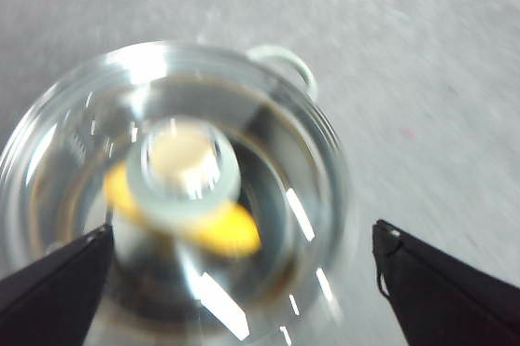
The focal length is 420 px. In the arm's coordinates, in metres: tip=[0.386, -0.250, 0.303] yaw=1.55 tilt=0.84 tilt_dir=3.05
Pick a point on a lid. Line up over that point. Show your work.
Lid: pixel (171, 206)
Spot straight below the gripper: (221, 325)
Offset right in the picture ≈ -0.036 m
Offset up in the picture ≈ 0.053 m
Picture right, in the arm's axes = (cos(yaw), sin(yaw)) = (cos(1.55), sin(1.55)) = (0.021, 1.000)
Picture up, in the arm's axes = (-sin(yaw), cos(yaw)) = (-1.000, 0.021)
Move = offset right × picture right + offset up × picture up = -0.036 × (0.021, 1.000) + 0.053 × (-1.000, 0.021) = (-0.054, -0.035) m
New position = tip + move = (0.386, -0.250) + (-0.054, -0.035) = (0.332, -0.285) m
Distance to move = √((-0.054)² + (-0.035)²) = 0.064 m
Lined up before the move (within 0.02 m)? 0.064 ≥ 0.02, so no
